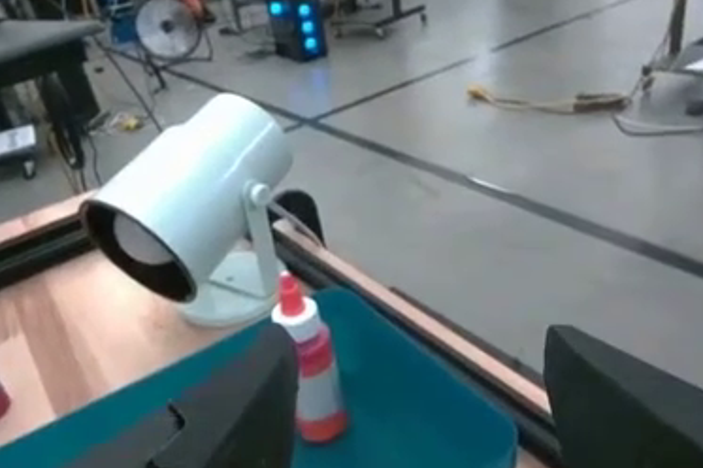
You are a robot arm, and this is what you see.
[request] To set a cup at the far left of the pair in the image, next to which object should it go, the placed bottle located at (321, 419) or the white cylinder located at (170, 200)?
(a) the placed bottle (b) the white cylinder
[reply] b
[request] Suppose the robot picks up the white cylinder located at (170, 200), then the placed bottle located at (321, 419). Which way does its hand move between the picks, right or left?
(a) left (b) right
[reply] b
[request] With y measured upward from the image's bottom edge, which of the white cylinder located at (170, 200) or the placed bottle located at (321, 419) comes first when sorting by y descending?
(a) the placed bottle (b) the white cylinder
[reply] b
